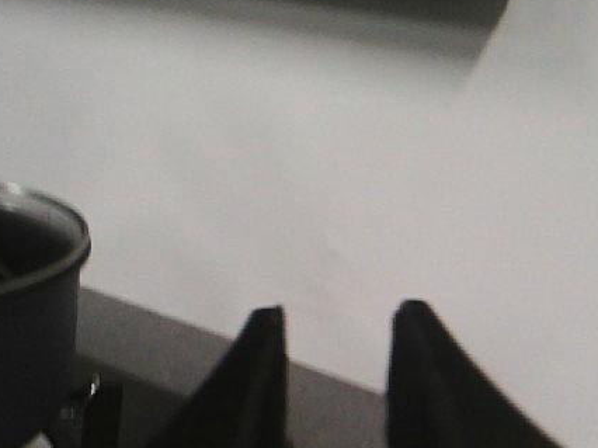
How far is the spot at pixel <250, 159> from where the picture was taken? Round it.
Approximately 58 cm.
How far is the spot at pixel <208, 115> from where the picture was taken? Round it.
Approximately 59 cm.
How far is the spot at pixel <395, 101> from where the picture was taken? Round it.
Approximately 51 cm.
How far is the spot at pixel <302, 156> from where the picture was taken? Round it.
Approximately 56 cm.
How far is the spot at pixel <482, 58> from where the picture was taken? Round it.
Approximately 48 cm.
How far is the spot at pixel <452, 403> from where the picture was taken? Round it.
Approximately 8 cm.
